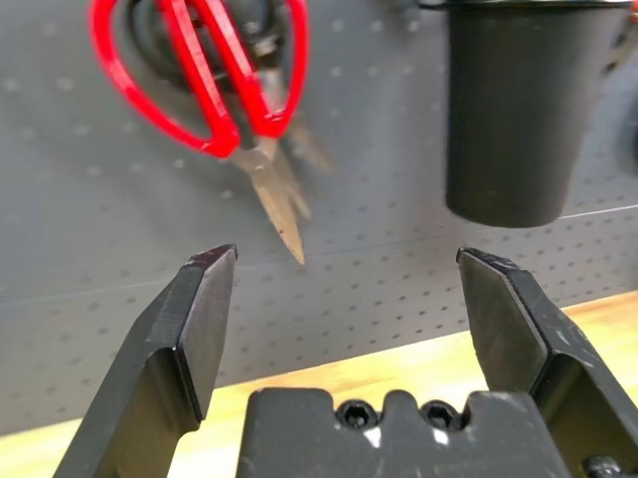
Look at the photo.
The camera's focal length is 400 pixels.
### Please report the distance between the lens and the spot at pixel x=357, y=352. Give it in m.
0.372

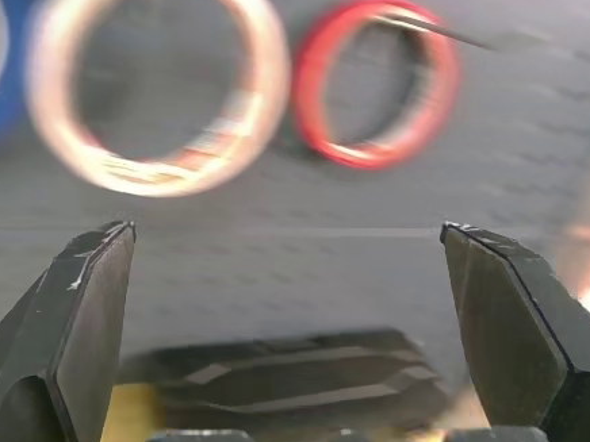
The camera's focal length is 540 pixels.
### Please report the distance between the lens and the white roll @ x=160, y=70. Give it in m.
0.248

